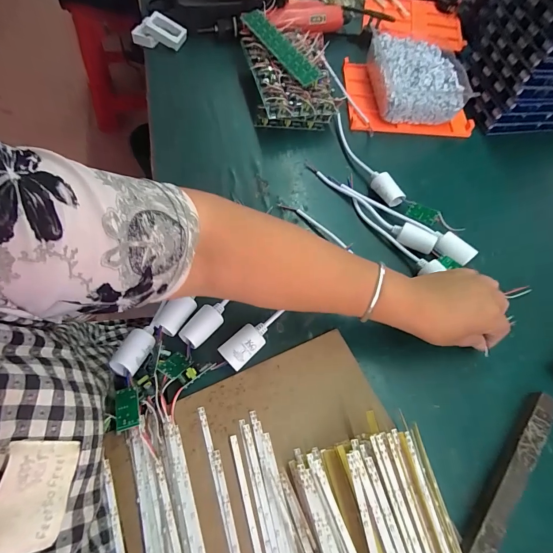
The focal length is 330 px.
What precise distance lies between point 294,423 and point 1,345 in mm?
245

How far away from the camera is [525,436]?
32.1 cm

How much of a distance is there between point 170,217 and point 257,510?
0.26m

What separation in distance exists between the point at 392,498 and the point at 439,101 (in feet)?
1.73

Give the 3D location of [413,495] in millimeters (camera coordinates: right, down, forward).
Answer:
(110, 178, 263)

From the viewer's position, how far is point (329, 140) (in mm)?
531

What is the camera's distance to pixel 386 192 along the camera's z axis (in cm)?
45.2

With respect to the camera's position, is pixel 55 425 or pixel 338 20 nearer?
pixel 55 425

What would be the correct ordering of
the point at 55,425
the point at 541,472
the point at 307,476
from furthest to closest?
the point at 541,472, the point at 307,476, the point at 55,425

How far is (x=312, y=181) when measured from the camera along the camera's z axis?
0.48 m

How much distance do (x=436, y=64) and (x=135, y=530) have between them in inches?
28.33

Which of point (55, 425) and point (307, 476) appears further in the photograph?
point (307, 476)

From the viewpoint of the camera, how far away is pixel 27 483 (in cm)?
17.8

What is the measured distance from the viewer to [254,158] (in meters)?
0.48

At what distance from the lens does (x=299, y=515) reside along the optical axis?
275 mm

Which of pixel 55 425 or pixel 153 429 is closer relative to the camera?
pixel 55 425

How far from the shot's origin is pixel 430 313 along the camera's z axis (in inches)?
12.23

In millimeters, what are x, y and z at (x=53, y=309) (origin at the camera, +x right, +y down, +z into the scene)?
(-153, 23, 219)

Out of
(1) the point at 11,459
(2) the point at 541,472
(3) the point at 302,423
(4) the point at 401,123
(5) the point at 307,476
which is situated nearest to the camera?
(1) the point at 11,459

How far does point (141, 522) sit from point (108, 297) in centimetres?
19.3

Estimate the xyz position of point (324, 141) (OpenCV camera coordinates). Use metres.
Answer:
(0.073, -0.208, 0.531)

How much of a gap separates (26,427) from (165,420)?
0.444 feet

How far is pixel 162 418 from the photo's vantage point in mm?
303
